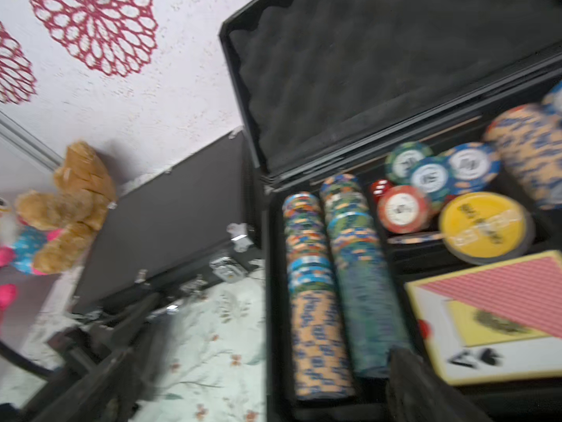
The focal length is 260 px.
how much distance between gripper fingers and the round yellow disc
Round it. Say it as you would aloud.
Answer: eight inches
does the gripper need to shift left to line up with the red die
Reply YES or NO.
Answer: NO
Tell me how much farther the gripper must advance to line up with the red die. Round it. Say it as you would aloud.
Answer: seven inches
